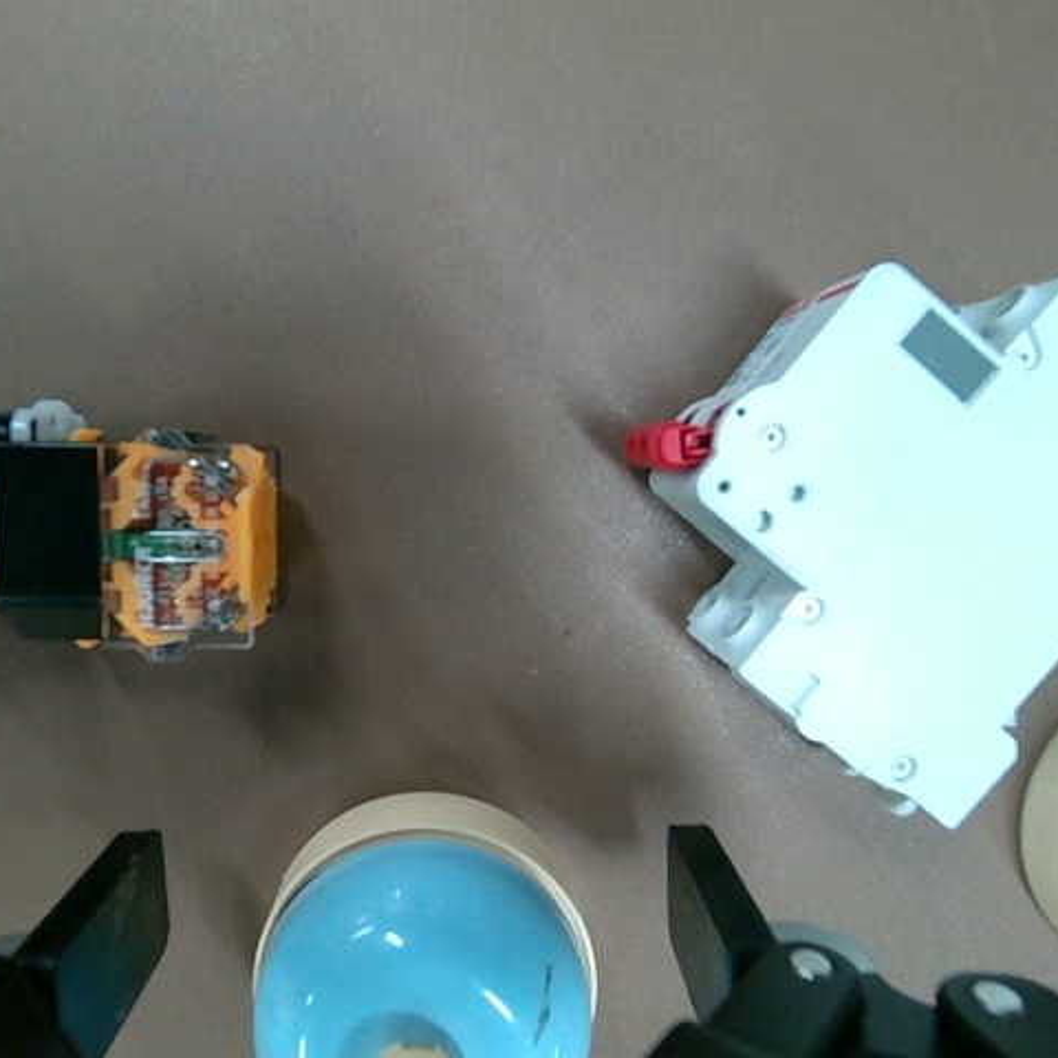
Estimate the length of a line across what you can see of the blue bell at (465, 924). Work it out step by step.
Actual span: about 5.6 cm
Edge pixels: (265, 924), (585, 924)
Apparent span = 585 - 265 = 320 px
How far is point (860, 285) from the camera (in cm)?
12.3
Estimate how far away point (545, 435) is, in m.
0.158
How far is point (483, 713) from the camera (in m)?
0.163
